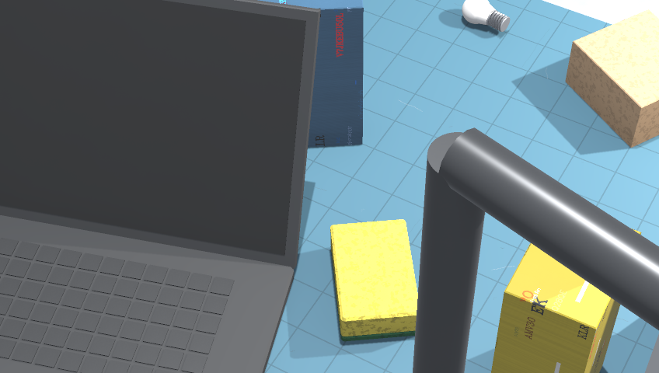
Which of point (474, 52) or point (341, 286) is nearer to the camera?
point (341, 286)

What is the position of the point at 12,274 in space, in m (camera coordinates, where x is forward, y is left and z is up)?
(0.987, 0.262, -0.073)

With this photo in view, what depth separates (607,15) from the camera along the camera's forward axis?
2.134 metres

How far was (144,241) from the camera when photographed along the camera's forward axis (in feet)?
3.309

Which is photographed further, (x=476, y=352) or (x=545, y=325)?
(x=476, y=352)

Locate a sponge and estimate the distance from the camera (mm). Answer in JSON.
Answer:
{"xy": [374, 280], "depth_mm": 954}

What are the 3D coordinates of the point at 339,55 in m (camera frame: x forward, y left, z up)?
(1.007, -0.008, 0.110)

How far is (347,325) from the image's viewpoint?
0.936m

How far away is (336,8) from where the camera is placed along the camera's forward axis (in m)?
0.967

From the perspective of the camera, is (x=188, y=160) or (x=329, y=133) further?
(x=329, y=133)

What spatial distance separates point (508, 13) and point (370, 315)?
417mm

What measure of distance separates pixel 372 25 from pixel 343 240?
301 millimetres

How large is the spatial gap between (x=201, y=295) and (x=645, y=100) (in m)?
0.423

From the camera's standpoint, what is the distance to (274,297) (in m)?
0.969

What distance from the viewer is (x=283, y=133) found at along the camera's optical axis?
950mm

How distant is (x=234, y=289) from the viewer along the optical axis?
975mm

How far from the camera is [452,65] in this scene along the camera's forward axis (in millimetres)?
1158

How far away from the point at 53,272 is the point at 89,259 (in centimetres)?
3.2
